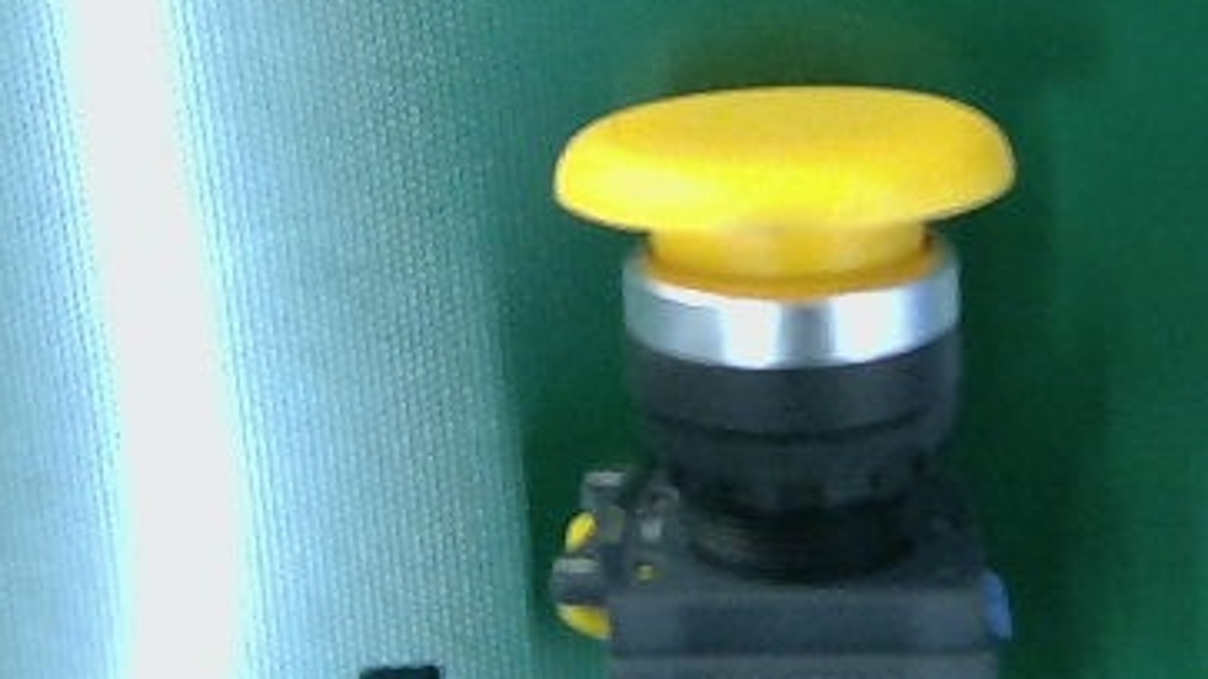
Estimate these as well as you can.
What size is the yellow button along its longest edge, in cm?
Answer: 4.1
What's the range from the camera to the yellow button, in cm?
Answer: 13.4
